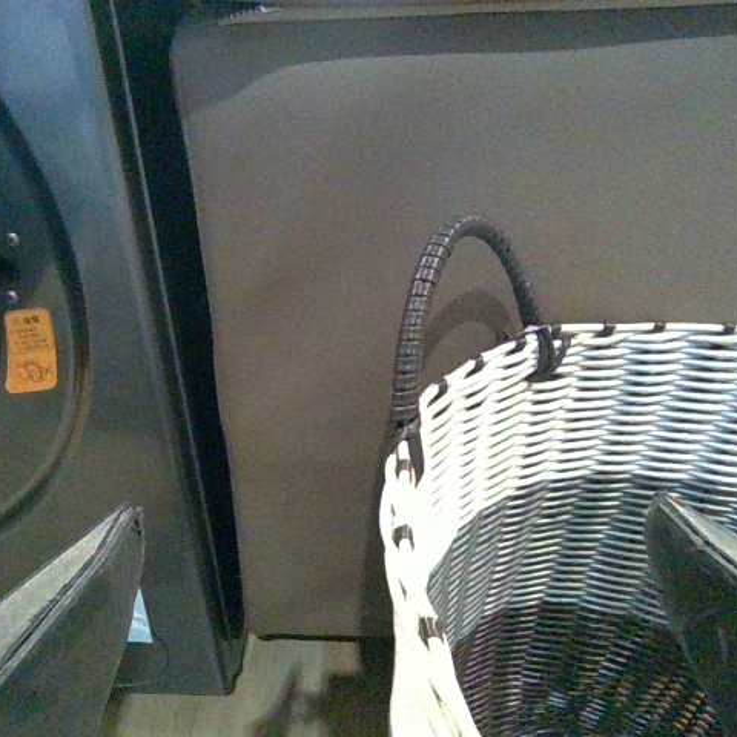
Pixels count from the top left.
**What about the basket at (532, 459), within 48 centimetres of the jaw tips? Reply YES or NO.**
YES

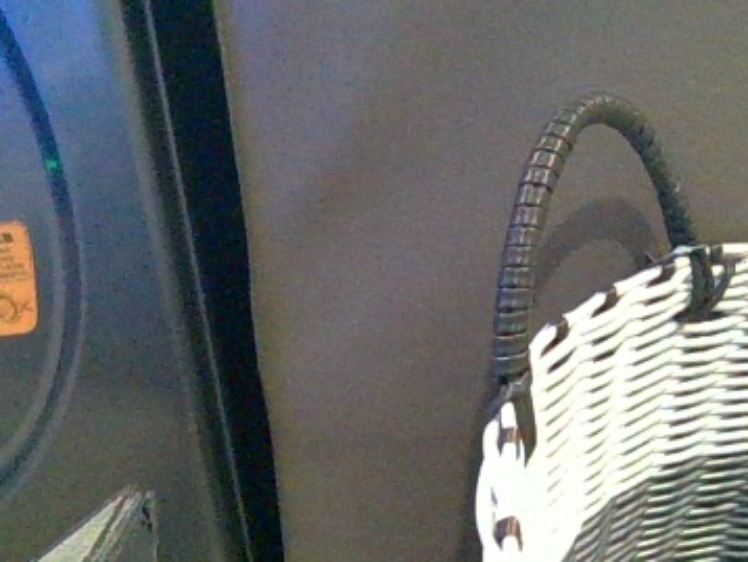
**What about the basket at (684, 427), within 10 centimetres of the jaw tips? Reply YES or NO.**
NO

